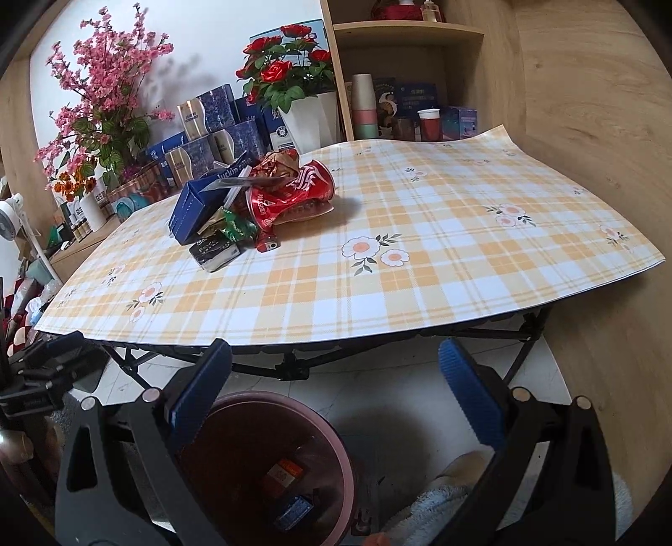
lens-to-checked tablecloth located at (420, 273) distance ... 9 inches
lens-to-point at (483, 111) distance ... 23 inches
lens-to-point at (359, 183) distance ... 16 inches
